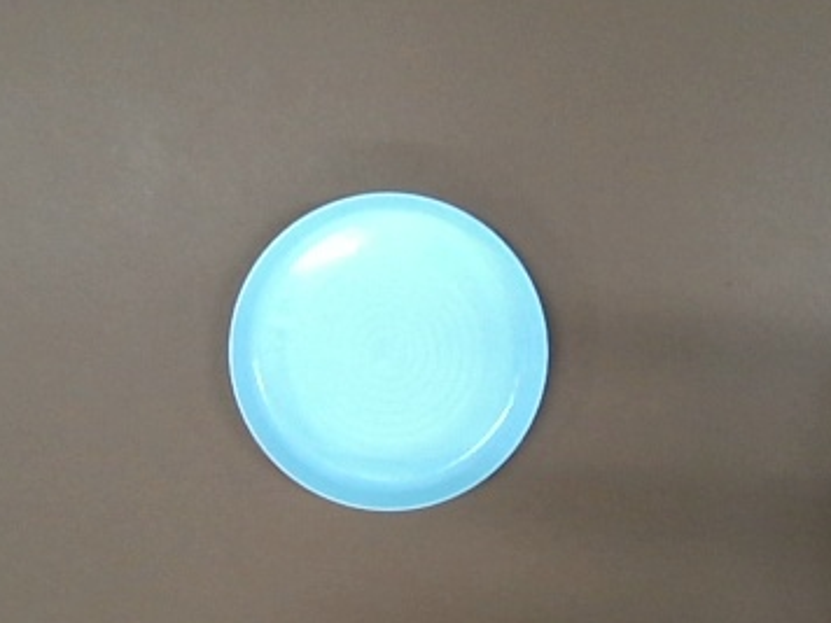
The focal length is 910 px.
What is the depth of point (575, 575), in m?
0.564
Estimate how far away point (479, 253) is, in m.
0.522
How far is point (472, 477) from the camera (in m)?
0.541
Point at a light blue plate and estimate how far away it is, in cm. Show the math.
Location: (388, 351)
Opposite edges: (245, 280), (531, 423)
Apparent size = √((531 - 245)² + (423 - 280)²) = 320 px
Physical size ≈ 18.6 cm
Distance = focal length × physical size / apparent size = 910 × 18.6 / 320 = 52.9 cm
